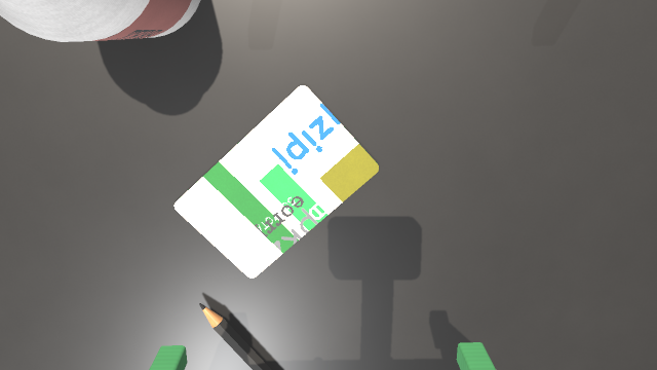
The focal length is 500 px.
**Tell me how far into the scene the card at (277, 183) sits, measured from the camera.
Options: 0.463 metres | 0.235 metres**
0.235 metres

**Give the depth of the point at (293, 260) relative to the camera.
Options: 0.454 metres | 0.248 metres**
0.248 metres

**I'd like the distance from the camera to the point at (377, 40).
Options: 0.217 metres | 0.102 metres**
0.217 metres

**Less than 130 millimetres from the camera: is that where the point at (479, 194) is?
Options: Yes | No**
No

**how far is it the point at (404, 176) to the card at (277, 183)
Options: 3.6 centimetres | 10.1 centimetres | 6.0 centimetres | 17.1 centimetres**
6.0 centimetres

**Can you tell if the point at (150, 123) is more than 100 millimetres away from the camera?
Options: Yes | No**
Yes

